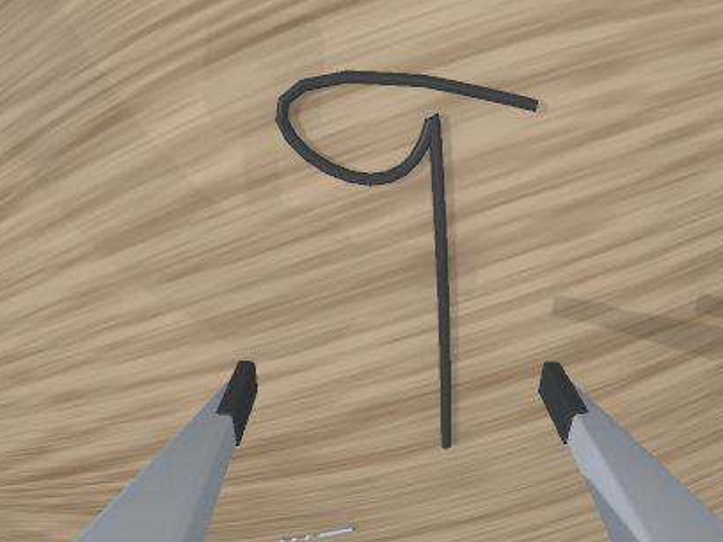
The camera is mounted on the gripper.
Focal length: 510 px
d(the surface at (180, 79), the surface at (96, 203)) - 8 cm
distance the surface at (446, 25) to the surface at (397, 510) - 29 cm
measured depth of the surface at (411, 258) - 25 cm
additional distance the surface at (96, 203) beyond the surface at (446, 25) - 4 cm
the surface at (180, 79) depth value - 22 cm
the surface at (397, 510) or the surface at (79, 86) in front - the surface at (79, 86)
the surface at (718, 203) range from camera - 23 cm
